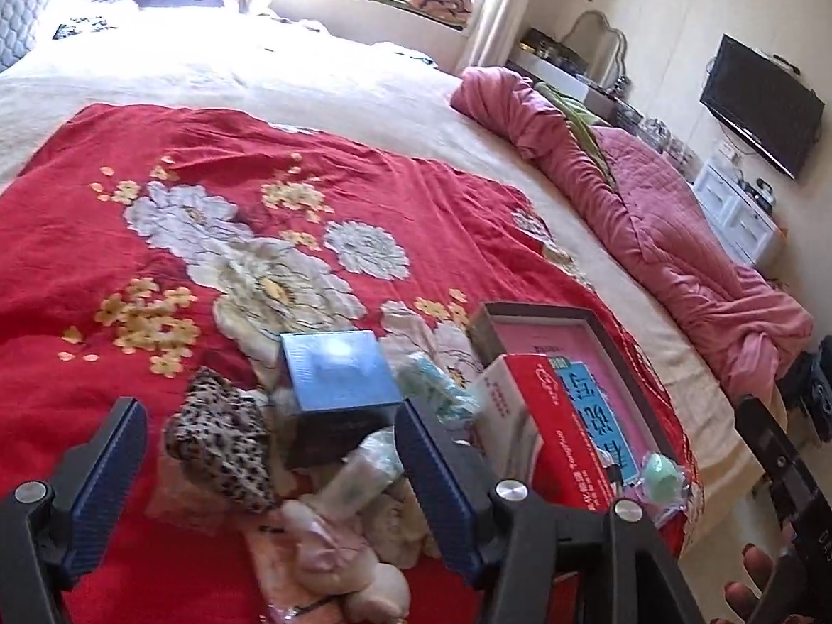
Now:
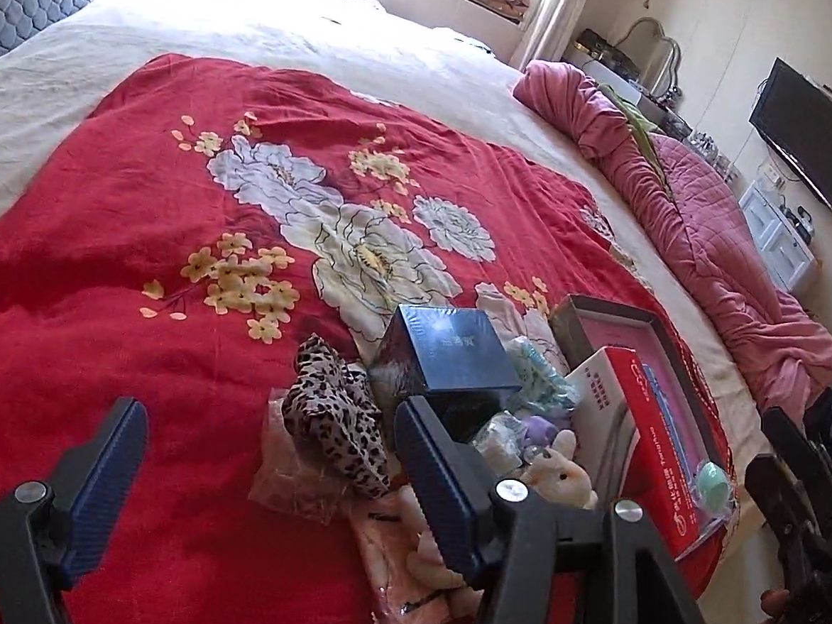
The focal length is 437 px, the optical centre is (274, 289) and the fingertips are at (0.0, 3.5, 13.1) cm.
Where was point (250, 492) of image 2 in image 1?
[146, 509]
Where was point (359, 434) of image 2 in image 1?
[236, 455]
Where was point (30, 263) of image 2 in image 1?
out of view
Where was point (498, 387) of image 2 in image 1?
[382, 405]
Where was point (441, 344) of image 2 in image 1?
[320, 369]
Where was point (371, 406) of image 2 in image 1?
[255, 429]
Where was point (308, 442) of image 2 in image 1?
[185, 464]
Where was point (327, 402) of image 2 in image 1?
[197, 428]
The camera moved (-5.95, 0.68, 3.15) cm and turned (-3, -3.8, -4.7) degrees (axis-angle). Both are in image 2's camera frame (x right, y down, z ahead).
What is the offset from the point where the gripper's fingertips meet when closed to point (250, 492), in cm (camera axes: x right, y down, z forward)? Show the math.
Same point in image 1: (146, 509)
Lens distortion: too large to triangulate
Depth by eye ≈ 21.6 cm
Right of the camera ≈ -1.3 cm
Down from the camera ≈ 10.9 cm
Offset = (right, down, depth) - fingertips = (-1.3, 10.9, 21.6) - (0.0, 3.5, 13.1) = (-1.3, 7.4, 8.5) cm
Between the fingers? no
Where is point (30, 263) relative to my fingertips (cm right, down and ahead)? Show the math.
Same point in image 1: out of view, so can't triangulate
Depth by eye ≈ 28.2 cm
Right of the camera ≈ -17.8 cm
Down from the camera ≈ -1.9 cm
Offset = (right, down, depth) - fingertips = (-17.8, -1.9, 28.2) - (0.0, 3.5, 13.1) = (-17.8, -5.4, 15.1) cm
Between the fingers? no
